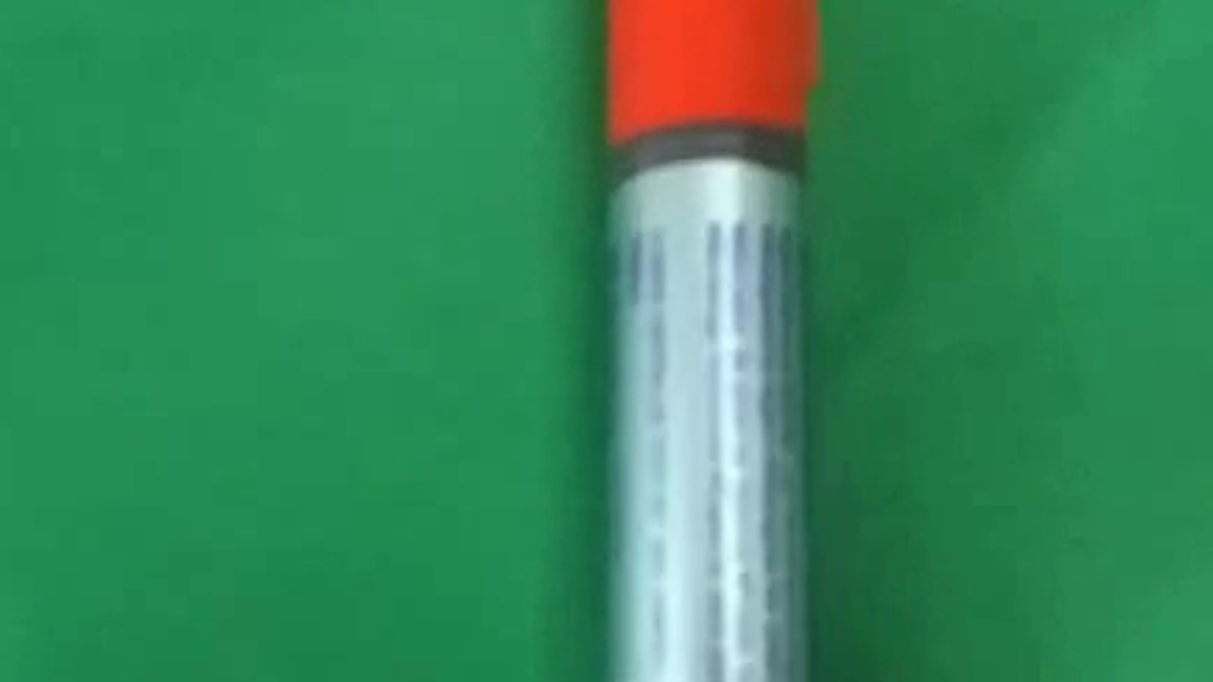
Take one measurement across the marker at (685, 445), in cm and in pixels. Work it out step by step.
Real size ≈ 1.7 cm
Opposite edges: (613, 446), (806, 445)
Size in the image = √((806 - 613)² + (446 - 445)²) = 193 px
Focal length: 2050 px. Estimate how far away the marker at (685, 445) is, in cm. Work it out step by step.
Distance = focal length × real size / size in the image = 2050 × 1.7 / 193 = 18.1 cm
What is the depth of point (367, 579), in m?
0.20
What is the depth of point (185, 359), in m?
0.20
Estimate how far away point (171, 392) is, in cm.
20.0
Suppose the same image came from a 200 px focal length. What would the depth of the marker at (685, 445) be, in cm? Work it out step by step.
Distance = focal length × real size / size in the image = 200 × 1.7 / 193 = 1.8 cm
